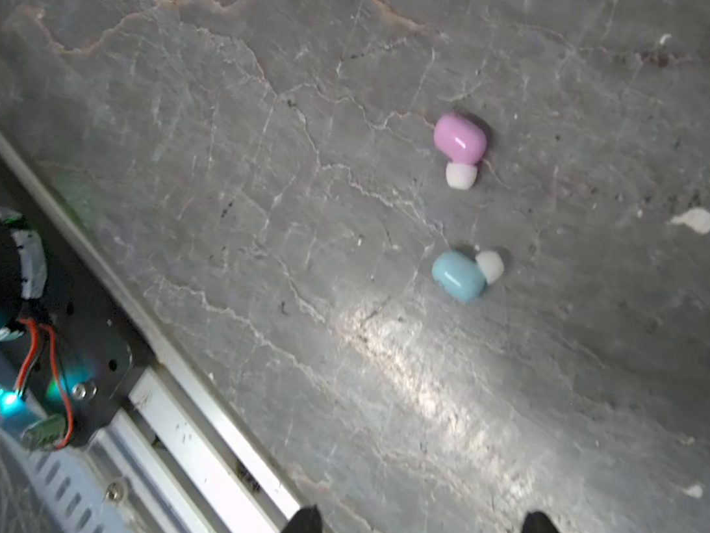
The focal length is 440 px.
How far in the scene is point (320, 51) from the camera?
20.3 cm

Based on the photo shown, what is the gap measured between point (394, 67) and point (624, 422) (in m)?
0.161

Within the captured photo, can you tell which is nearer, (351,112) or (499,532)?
(499,532)

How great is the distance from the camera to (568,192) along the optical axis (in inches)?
6.11

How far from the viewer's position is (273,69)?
0.214 meters

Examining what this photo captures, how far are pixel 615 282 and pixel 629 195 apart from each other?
30 millimetres

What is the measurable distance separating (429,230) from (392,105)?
52 millimetres

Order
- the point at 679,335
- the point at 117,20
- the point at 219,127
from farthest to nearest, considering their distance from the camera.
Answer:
the point at 117,20
the point at 219,127
the point at 679,335

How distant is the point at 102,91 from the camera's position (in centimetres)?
26.2

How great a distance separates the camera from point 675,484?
0.138 m

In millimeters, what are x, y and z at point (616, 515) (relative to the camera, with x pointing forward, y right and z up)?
(146, 98, -87)

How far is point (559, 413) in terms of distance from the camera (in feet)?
0.511

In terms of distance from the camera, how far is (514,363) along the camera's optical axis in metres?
0.164

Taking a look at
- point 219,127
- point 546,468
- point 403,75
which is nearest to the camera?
point 546,468

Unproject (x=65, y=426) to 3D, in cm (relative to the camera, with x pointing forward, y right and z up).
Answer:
(25.0, -14.5, -7.7)

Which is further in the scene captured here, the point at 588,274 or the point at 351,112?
the point at 351,112

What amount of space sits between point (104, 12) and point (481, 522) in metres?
0.302

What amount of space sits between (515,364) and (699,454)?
0.229ft

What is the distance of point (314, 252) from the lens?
20.4 centimetres

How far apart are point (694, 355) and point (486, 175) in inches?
3.86

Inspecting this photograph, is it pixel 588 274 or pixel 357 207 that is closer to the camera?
pixel 588 274

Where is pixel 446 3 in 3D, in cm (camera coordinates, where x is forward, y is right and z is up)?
(17.7, 3.8, 10.0)

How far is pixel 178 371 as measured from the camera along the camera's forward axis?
23.9cm
